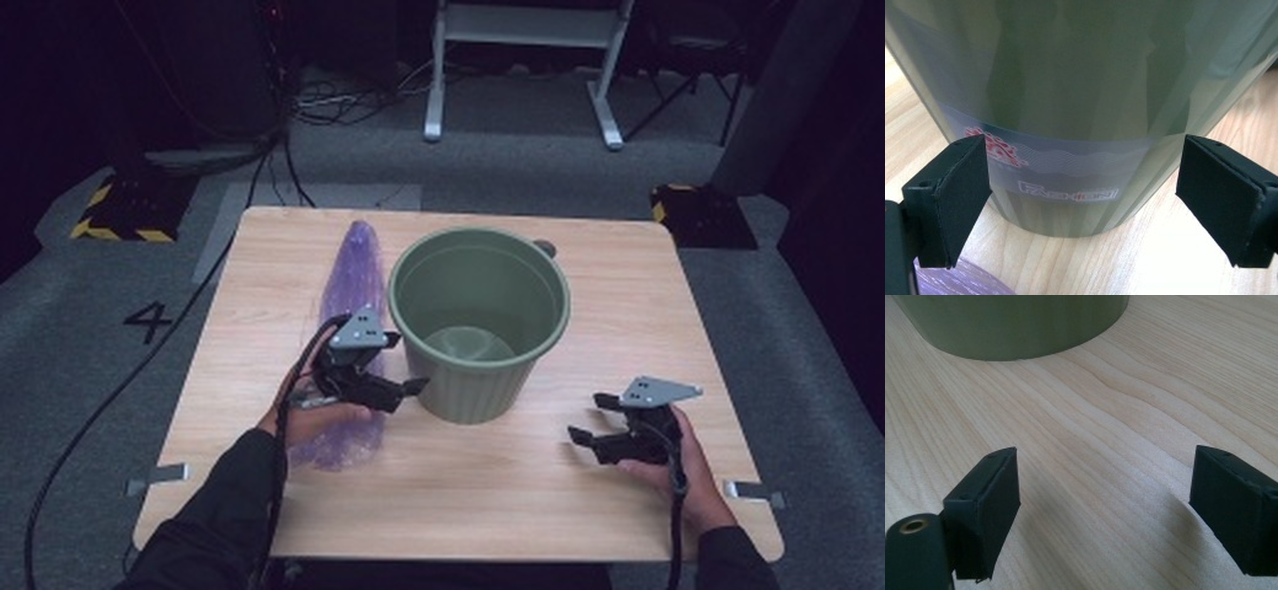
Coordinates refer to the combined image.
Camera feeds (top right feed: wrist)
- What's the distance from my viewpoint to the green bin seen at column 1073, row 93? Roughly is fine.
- From the viewpoint of this photo, the green bin seen at column 1073, row 93 is 0.07m away.
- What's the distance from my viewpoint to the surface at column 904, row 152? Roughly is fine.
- From the viewpoint of this photo, the surface at column 904, row 152 is 0.22m away.
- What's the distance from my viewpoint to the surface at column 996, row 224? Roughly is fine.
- From the viewpoint of this photo, the surface at column 996, row 224 is 0.19m away.
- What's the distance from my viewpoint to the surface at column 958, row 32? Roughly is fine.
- From the viewpoint of this photo, the surface at column 958, row 32 is 0.07m away.
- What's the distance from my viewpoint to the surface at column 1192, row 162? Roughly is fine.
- From the viewpoint of this photo, the surface at column 1192, row 162 is 0.09m away.
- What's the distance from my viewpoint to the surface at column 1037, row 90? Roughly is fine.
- From the viewpoint of this photo, the surface at column 1037, row 90 is 0.07m away.
